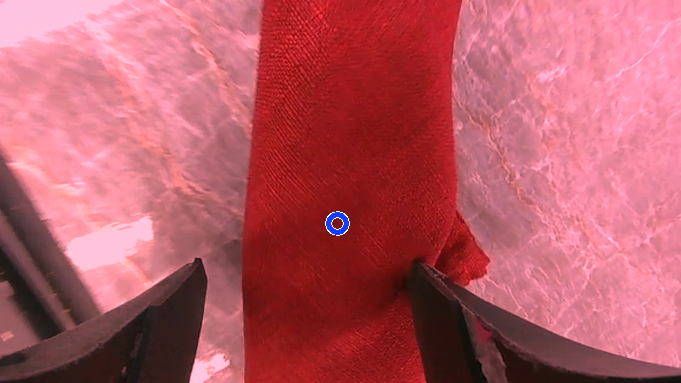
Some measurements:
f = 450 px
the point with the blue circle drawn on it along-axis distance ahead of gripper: 0.009 metres.
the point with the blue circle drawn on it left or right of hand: Right.
